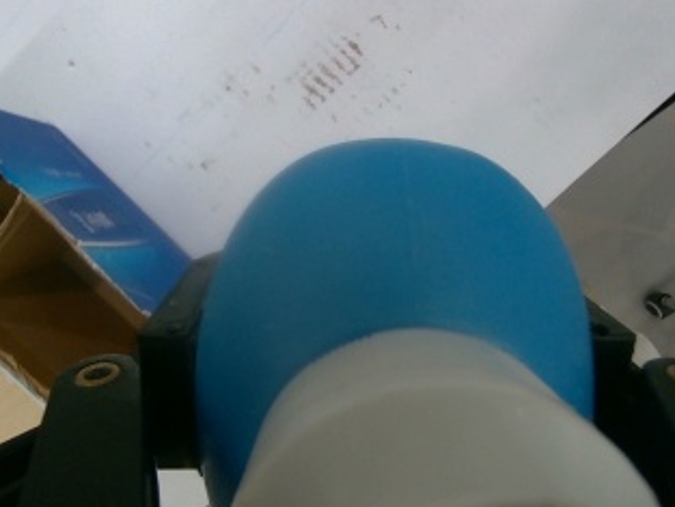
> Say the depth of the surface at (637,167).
Close to 116cm.
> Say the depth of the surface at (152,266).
Close to 37cm.
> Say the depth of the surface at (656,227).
Close to 119cm.
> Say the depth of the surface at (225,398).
Close to 7cm.
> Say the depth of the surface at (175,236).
Close to 46cm.
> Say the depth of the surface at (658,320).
Close to 122cm.
